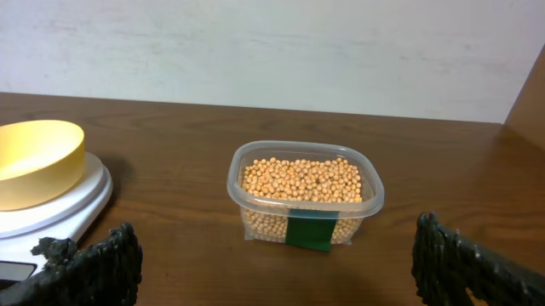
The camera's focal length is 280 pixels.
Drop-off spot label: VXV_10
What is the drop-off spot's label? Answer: VXV_10
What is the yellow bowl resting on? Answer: The yellow bowl is on a white kitchen scale-like device.
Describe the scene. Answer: A clear plastic container full of small round beige pieces sits on a dark brown wooden table in front of a pale wall. To the left, a yellow bowl rests on a white device. Black textured gripper fingers show at the lower left and right edges.
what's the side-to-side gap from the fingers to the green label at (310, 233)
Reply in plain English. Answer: The side offset from the fingertips to the green label at (310, 233) works out to 4.0 centimetres to the right.
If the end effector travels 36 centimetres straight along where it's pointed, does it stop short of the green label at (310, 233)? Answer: nope
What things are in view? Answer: There is a yellow bowl, a white device under it, a clear plastic container of small round beige pieces, a brown table, and black gripper fingers.
